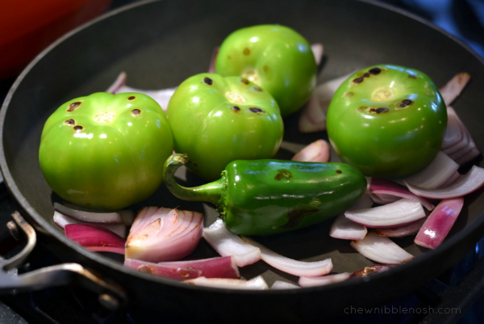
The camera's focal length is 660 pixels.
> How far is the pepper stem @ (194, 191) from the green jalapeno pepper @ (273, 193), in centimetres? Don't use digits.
four centimetres
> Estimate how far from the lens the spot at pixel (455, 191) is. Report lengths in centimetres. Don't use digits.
thirty-three centimetres
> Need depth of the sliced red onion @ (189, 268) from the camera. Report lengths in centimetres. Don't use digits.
twenty-nine centimetres
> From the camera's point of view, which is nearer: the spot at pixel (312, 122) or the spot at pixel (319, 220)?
the spot at pixel (319, 220)
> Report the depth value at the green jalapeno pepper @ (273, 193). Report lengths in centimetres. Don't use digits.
thirty-one centimetres
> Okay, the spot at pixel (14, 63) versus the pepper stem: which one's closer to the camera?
the pepper stem
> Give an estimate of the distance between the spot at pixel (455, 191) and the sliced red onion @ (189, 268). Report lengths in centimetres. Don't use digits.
fourteen centimetres
